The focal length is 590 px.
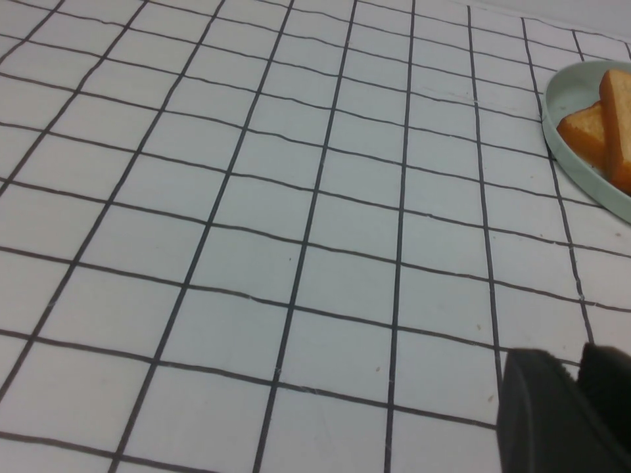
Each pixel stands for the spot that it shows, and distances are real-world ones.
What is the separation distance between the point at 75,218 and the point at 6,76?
119mm

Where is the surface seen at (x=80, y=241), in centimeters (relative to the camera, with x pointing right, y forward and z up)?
(-10.3, 26.5, -0.2)

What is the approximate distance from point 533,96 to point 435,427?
28.1 centimetres

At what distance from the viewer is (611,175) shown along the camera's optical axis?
334mm

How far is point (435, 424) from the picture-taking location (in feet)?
0.759

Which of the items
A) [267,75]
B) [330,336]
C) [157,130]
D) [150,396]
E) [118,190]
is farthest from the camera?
[267,75]

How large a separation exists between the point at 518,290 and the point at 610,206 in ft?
0.317

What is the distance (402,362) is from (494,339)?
0.156 ft

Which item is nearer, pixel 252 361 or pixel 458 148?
pixel 252 361

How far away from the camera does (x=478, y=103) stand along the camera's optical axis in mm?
403

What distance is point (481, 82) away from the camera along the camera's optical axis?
1.388 ft

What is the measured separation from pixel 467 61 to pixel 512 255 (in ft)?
0.635

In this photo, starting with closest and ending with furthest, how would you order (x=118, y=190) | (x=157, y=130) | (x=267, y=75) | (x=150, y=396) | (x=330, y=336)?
(x=150, y=396) < (x=330, y=336) < (x=118, y=190) < (x=157, y=130) < (x=267, y=75)

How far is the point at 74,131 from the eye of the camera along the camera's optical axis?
0.315m

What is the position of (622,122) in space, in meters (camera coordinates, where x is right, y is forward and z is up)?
(0.181, 0.347, 0.067)

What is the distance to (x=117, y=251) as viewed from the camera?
0.265 m

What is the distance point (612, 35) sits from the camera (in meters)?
0.517

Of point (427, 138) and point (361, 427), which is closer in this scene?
point (361, 427)

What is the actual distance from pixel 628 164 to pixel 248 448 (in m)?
0.251

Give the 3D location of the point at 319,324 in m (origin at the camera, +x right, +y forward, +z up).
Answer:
(0.002, 0.255, -0.038)

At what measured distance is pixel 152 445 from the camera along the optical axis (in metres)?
0.208

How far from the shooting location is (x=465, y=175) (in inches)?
13.58
